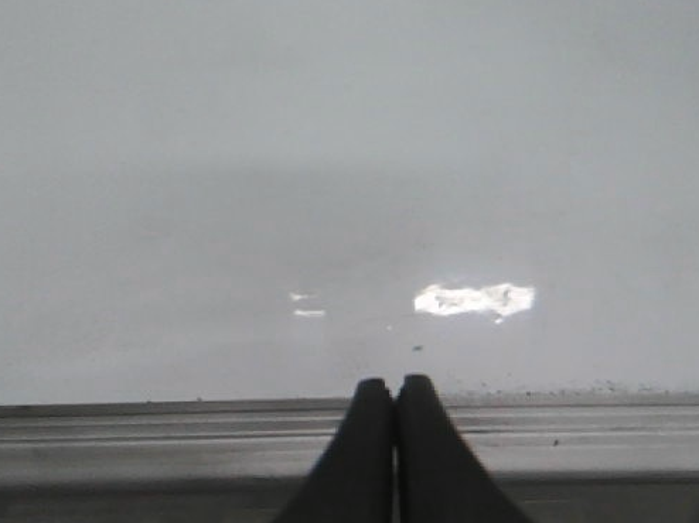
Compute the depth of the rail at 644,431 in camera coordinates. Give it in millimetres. 164 mm from the camera.
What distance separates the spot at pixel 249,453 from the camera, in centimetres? I'd say 16.9 cm.
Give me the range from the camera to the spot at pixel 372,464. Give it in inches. Somewhere near 3.4 in.
